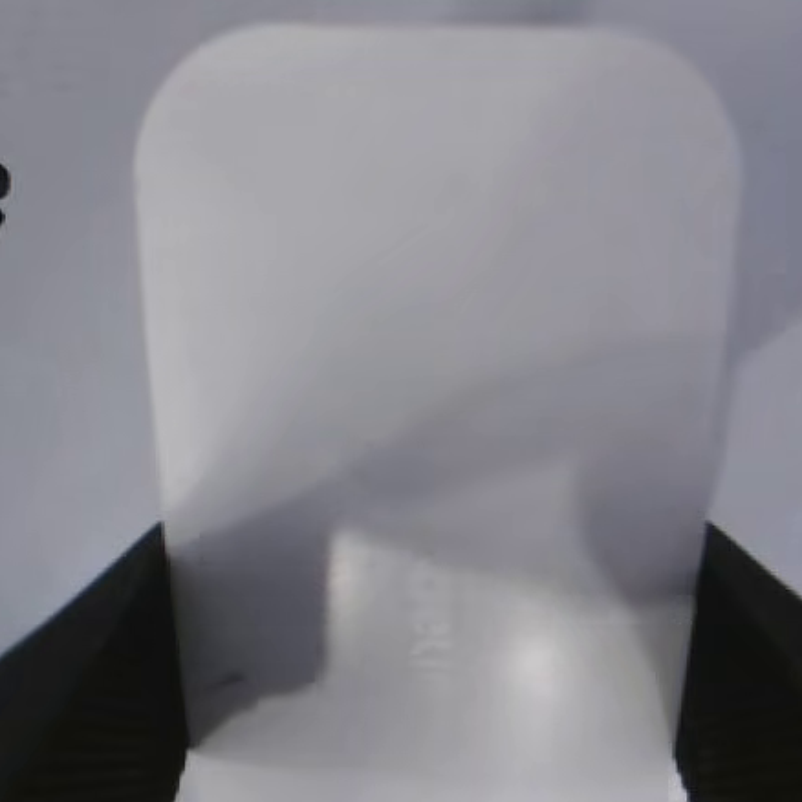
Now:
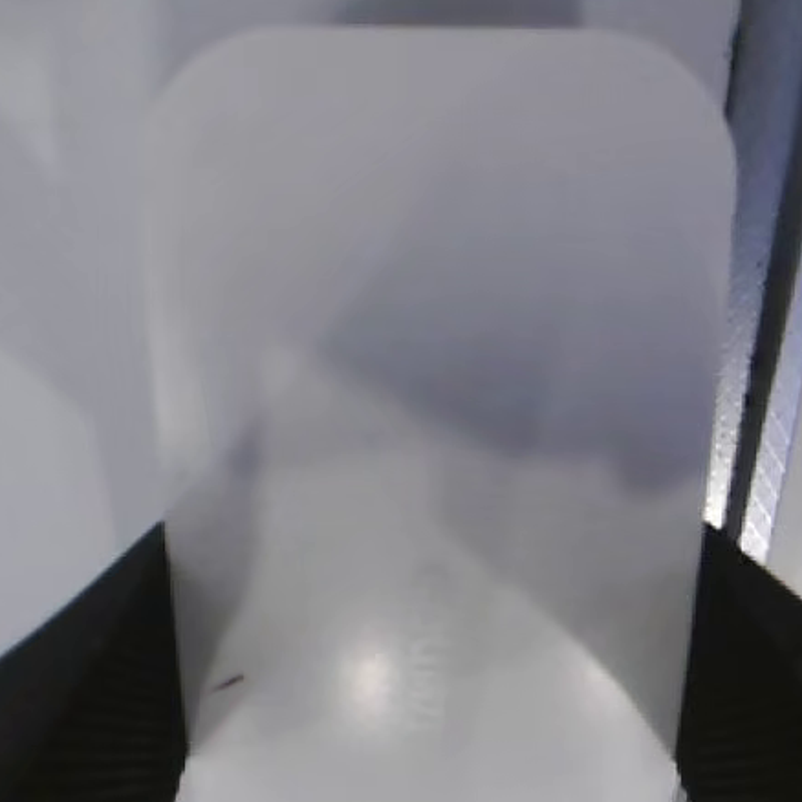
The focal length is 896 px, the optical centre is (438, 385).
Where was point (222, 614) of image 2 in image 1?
moved
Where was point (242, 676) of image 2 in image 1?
moved
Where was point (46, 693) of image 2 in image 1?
on the gripper
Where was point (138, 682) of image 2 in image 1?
on the gripper
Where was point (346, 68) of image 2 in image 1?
out of view
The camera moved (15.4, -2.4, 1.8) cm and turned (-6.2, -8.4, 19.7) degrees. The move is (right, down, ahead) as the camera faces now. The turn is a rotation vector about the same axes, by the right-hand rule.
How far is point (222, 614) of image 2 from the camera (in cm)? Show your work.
Match in image 1: it moved, so can't triangulate
Depth ≈ 10.3 cm
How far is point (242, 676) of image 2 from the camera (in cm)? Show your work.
Match in image 1: it moved, so can't triangulate
Depth ≈ 10.5 cm
